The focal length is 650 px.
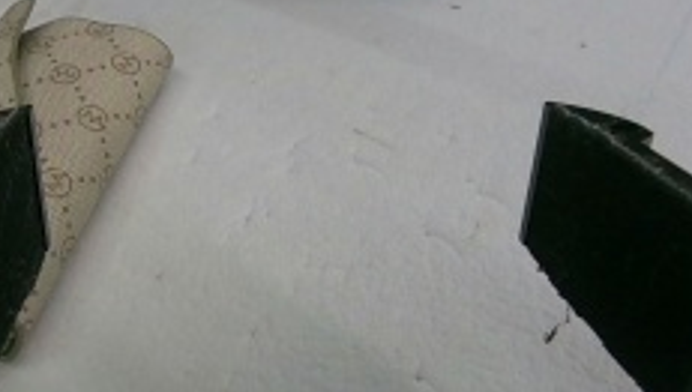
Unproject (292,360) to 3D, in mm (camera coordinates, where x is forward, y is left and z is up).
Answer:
(146, 13, -37)

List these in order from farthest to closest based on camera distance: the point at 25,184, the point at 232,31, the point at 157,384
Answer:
the point at 232,31 > the point at 157,384 > the point at 25,184

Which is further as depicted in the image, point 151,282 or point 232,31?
point 232,31

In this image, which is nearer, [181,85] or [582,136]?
[582,136]

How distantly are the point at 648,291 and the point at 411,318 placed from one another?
0.237 feet

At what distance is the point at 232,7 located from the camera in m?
0.233

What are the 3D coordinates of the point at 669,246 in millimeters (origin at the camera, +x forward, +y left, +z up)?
(84, -37, -6)

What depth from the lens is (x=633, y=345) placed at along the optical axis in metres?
0.091

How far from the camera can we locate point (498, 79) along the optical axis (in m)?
0.209

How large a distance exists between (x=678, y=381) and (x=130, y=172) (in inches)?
5.60

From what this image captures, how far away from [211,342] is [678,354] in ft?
0.315

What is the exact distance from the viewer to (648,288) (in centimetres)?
8.8

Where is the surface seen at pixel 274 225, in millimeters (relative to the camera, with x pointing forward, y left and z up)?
(170, 19, -8)

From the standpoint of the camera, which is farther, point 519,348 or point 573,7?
point 573,7

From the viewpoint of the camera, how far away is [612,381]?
0.482 feet

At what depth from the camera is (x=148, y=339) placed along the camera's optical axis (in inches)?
5.81

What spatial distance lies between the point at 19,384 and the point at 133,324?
2.9cm

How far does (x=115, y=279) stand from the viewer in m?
0.158

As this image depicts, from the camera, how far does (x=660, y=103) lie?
203 millimetres

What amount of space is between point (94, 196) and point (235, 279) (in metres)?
0.044

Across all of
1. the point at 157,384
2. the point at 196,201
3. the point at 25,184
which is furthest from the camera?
the point at 196,201

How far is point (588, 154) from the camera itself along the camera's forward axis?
0.098 m

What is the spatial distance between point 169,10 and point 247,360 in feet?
0.469
